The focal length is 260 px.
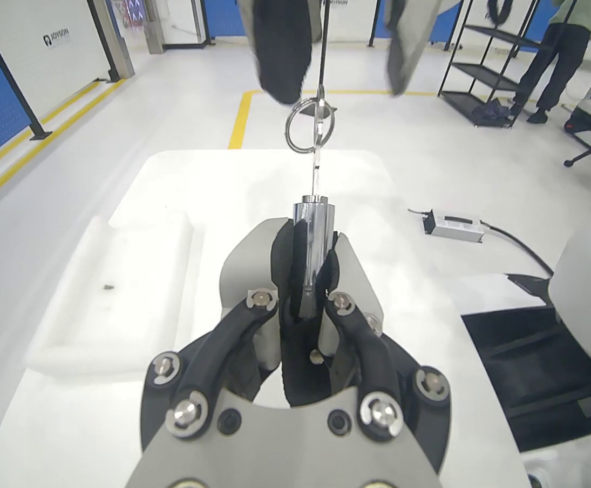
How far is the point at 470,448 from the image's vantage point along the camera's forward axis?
270mm

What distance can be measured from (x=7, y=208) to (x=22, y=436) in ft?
6.327

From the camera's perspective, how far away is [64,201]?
1468 millimetres

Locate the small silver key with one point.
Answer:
[316, 165]

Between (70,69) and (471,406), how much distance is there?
147.58 inches

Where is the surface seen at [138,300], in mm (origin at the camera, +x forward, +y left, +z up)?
(361, 225, -81)

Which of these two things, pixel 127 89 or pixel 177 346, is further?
pixel 127 89

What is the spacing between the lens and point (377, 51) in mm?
4118

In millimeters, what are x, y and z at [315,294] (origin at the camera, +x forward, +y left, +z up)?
(105, -8, -20)

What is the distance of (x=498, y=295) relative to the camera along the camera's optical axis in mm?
721

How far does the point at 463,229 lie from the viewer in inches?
51.49

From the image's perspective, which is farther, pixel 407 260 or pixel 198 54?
pixel 198 54

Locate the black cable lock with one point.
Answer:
[310, 232]

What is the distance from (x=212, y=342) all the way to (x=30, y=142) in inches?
119.33

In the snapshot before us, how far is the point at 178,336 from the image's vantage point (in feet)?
1.137

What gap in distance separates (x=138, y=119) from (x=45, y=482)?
107.65 inches

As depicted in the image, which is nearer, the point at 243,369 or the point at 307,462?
the point at 307,462

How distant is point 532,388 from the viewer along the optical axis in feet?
1.939

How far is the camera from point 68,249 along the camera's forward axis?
1216 millimetres
